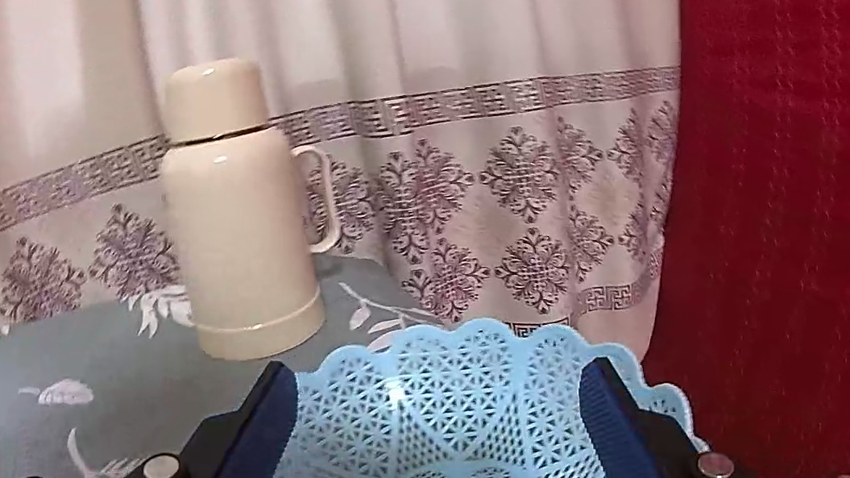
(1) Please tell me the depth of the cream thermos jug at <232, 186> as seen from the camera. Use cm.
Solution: 36.3 cm
